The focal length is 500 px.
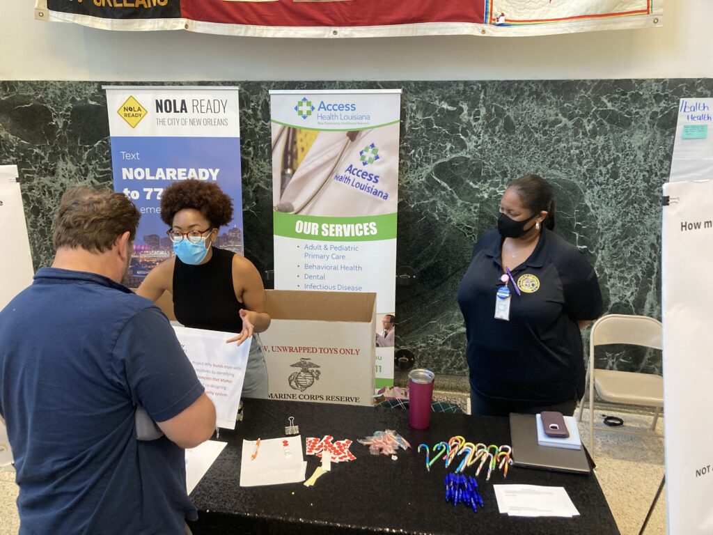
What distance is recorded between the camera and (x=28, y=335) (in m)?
1.00

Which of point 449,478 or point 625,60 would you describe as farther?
point 625,60

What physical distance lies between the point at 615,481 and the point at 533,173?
1831 millimetres

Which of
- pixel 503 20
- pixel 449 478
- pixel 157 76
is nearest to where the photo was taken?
pixel 449 478

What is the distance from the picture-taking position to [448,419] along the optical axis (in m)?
1.70

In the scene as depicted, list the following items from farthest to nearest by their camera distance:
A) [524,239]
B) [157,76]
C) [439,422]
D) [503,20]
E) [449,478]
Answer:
[157,76], [503,20], [524,239], [439,422], [449,478]

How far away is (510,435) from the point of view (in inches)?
63.0

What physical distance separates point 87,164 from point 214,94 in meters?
1.14

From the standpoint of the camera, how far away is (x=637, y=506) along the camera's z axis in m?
2.40

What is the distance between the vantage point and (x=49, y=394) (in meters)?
1.00

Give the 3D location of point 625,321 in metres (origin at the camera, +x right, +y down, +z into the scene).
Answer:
(1.60, 0.32, 2.97)

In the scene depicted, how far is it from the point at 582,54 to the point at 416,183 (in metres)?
1.25

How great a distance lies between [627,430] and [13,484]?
3.50m

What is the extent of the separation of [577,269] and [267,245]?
2.22 m

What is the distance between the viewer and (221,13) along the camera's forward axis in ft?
10.1

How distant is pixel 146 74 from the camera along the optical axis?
137 inches

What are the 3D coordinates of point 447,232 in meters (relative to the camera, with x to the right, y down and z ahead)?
(0.61, -0.24, 3.34)

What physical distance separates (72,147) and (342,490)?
331 cm

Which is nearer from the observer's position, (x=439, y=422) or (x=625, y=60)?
(x=439, y=422)

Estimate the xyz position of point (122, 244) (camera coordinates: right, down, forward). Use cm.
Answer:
(-53, -5, 113)

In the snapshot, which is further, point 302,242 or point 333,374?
point 302,242

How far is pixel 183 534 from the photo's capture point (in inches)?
46.2

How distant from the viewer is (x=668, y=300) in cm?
114
